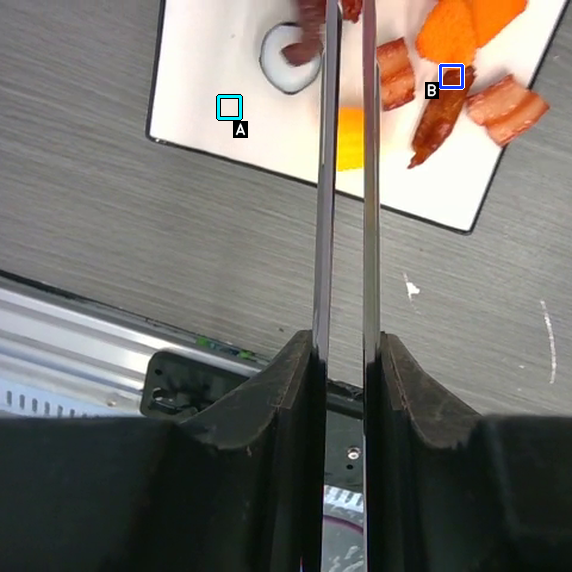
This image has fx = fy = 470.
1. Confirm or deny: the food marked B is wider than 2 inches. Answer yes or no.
no
